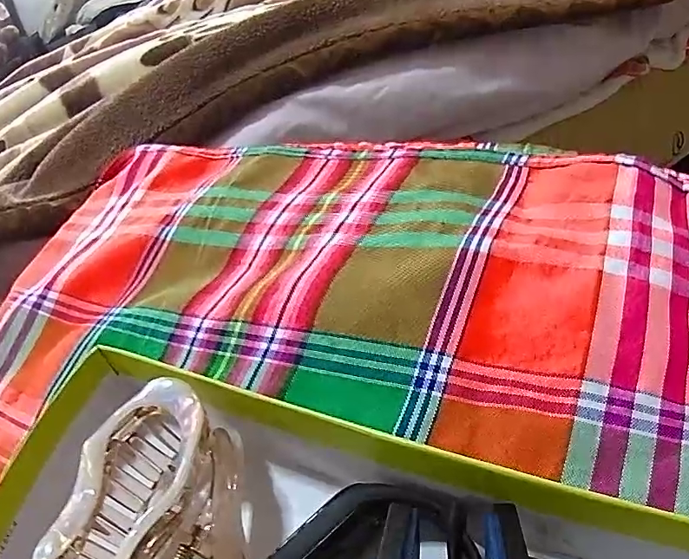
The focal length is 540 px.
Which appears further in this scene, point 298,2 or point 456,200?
point 298,2

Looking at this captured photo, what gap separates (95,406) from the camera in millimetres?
176

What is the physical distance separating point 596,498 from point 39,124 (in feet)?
2.74

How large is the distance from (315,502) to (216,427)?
0.123ft

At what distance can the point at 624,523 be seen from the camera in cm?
9.4

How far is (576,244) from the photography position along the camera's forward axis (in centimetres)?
18.2

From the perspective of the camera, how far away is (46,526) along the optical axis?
0.16 meters

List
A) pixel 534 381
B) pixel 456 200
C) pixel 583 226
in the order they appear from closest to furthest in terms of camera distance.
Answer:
pixel 534 381
pixel 583 226
pixel 456 200

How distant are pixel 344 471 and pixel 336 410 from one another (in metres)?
0.03

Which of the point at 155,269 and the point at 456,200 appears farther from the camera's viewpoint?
the point at 155,269

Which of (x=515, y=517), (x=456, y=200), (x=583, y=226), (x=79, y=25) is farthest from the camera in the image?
(x=79, y=25)

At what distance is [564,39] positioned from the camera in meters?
0.46

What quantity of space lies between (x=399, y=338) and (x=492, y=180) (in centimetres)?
9.5

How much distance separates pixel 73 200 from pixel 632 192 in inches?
15.76

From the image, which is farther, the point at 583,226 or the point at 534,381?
the point at 583,226

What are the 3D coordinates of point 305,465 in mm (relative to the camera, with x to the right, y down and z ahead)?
(-12, 52, 146)

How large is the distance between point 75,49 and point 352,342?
52.74 inches

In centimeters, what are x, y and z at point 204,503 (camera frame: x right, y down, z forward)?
(-3.8, 5.5, 12.6)

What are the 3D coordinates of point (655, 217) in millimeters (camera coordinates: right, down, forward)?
(119, -29, 184)

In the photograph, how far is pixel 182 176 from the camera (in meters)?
0.31

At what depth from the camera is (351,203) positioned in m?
0.24

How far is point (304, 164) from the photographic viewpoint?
284mm

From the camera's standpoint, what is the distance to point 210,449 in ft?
0.45
